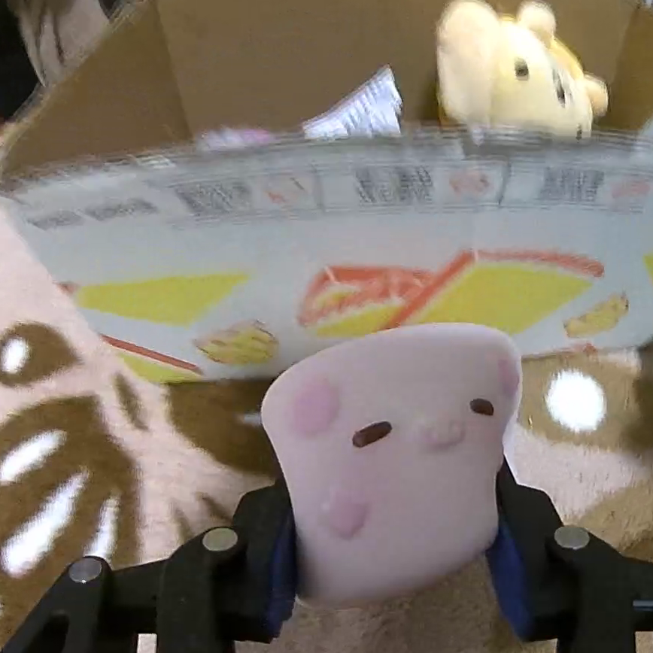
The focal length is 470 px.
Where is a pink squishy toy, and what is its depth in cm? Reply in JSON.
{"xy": [393, 465], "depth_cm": 8.4}
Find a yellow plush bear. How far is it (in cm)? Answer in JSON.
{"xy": [514, 65], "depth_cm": 16.3}
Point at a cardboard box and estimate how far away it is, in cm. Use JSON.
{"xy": [401, 247], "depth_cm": 11.3}
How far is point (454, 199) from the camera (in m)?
0.100
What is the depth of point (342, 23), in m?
0.179
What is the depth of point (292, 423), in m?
0.089
